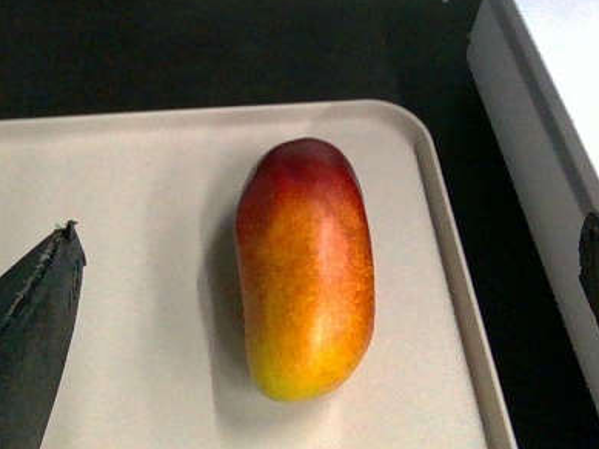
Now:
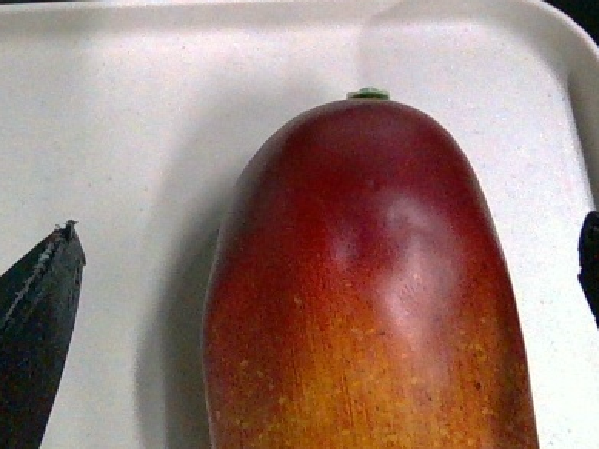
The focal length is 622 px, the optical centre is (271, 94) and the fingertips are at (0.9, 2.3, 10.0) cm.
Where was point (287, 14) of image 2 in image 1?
[269, 116]
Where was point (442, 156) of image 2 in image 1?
[339, 159]
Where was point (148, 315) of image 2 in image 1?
[202, 256]
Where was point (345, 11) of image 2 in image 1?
[298, 114]
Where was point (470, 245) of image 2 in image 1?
[350, 194]
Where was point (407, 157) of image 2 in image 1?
[322, 157]
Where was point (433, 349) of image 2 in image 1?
[333, 232]
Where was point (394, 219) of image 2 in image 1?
[317, 181]
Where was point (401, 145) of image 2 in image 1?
[320, 152]
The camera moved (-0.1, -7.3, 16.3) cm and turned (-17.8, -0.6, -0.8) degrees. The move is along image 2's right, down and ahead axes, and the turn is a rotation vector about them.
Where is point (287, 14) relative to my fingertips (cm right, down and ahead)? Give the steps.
In image 1: (269, 116)
Lens distortion: small
Without the rotation = (269, 116) rotated by (17.8, 0.6, 0.8) degrees = (277, -82)
Parallax in y = -82 − 14 = -96 px
Pixels from centre = -82 − 94 = -176 px
Depth = (focal length × move down − pixels from centre × move ahead) ÷ parallax = (622 × (-7.3) − (-176) × 16.3) ÷ (-96) = (-4540.6 − (-2868.8)) ÷ (-96) = -1671.8 ÷ (-96) = 17.4 cm
Right of the camera = (x − centre x) × depth ÷ focal length = (287 − 271) × 17.4 ÷ 622 = 0.4 cm
Down from the camera = (y − centre y) × depth ÷ focal length = (14 − 94) × 17.4 ÷ 622 = -2.2 cm
From the fingertips = (right, down, depth) − fingertips = (0.4, -2.2, 17.4) − (0.9, 2.3, 10.0) = (-0.5, -4.5, 7.4) cm
Between the fingers? no
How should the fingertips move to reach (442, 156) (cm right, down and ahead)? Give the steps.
In image 1: (339, 159)
Lens distortion: small
Without the rotation = (339, 159) rotated by (17.8, 0.6, 0.8) degrees = (347, -35)
Parallax in y = -35 − 156 = -191 px
Pixels from centre = -35 − 94 = -129 px
Depth = (focal length × move down − pixels from centre × move ahead) ÷ parallax = (622 × (-7.3) − (-129) × 16.3) ÷ (-191) = (-4540.6 − (-2102.7)) ÷ (-191) = -2437.9 ÷ (-191) = 12.8 cm
Right of the camera = (x − centre x) × depth ÷ focal length = (442 − 271) × 12.8 ÷ 622 = 3.5 cm
Down from the camera = (y − centre y) × depth ÷ focal length = (156 − 94) × 12.8 ÷ 622 = 1.3 cm
From the fingertips = (right, down, depth) − fingertips = (3.5, 1.3, 12.8) − (0.9, 2.3, 10.0) = (2.6, -1.0, 2.8) cm
Between the fingers? no
